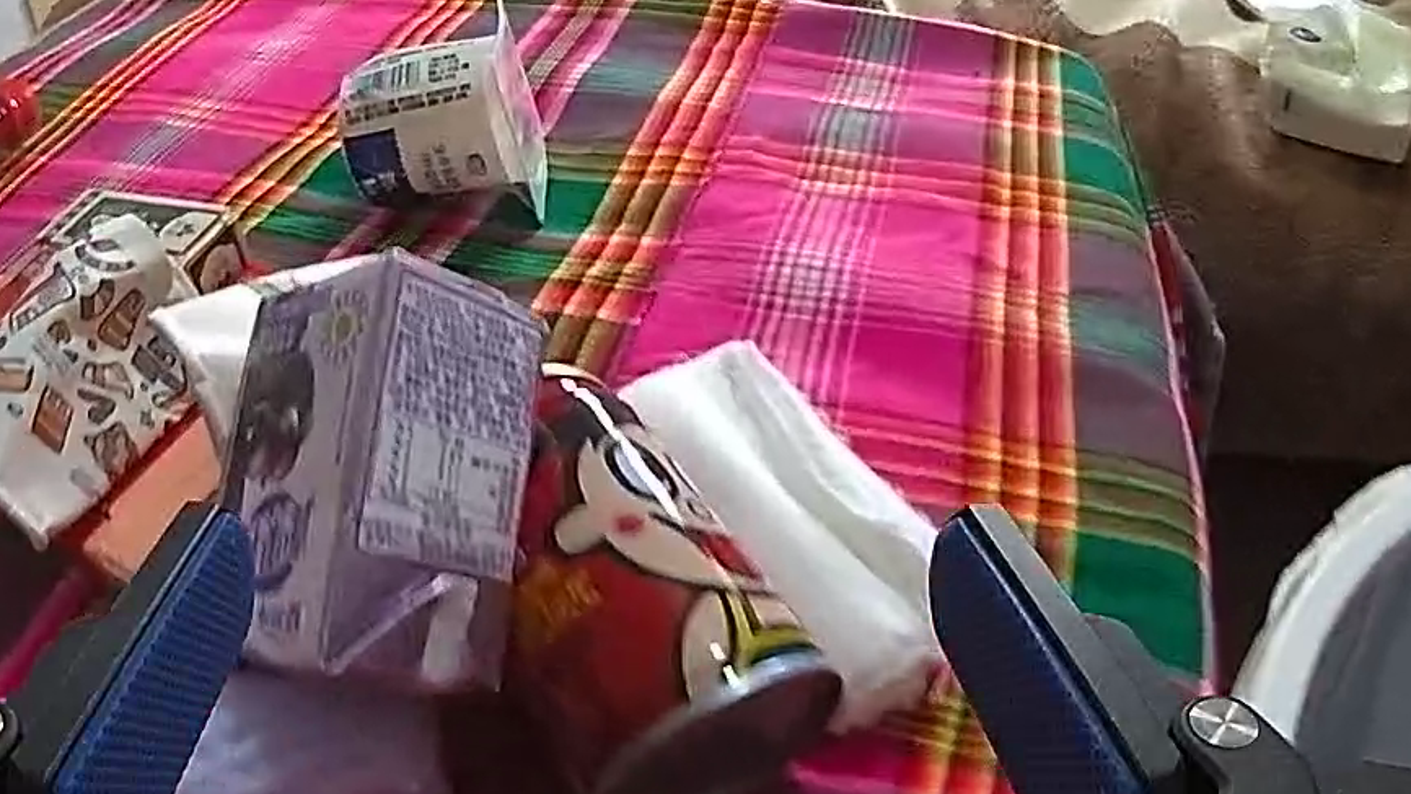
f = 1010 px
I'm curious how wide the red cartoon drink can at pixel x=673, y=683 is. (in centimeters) 4.6 cm
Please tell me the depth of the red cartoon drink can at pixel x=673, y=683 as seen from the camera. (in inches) 5.7 in
